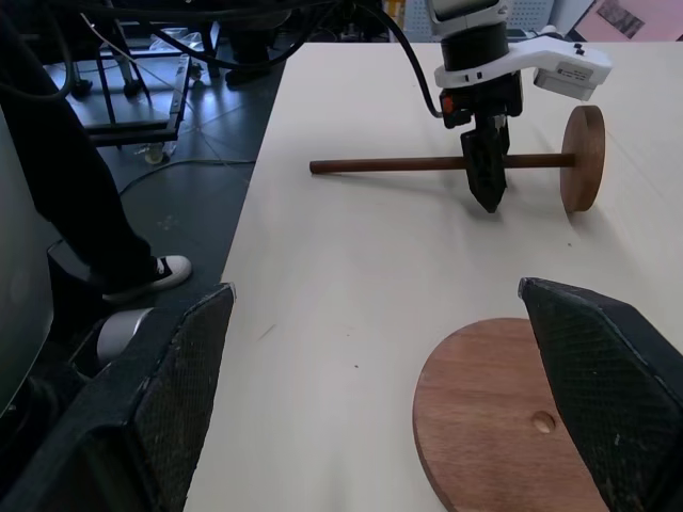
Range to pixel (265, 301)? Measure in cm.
Around 29.7 cm.
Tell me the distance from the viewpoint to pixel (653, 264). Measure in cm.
31.7 cm from the camera.
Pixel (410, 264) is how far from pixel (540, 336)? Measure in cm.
Somewhere around 22.7 cm.
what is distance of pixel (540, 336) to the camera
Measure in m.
Depth: 0.094 m.
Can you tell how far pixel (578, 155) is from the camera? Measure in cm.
About 33.1 cm.
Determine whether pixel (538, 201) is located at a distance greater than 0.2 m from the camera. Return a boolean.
True
